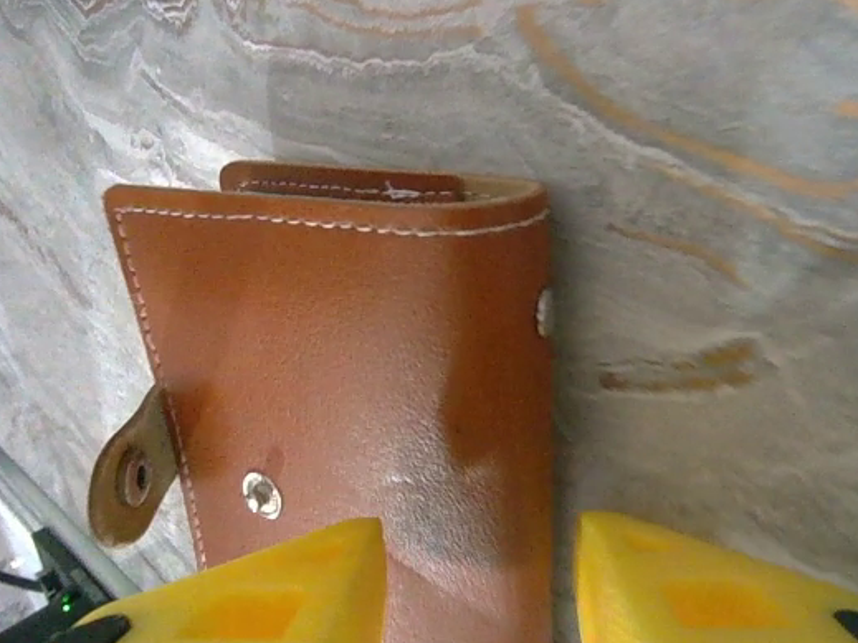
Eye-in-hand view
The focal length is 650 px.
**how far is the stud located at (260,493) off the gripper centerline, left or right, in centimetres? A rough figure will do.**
4 cm left.

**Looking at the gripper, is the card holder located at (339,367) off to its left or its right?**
Left.

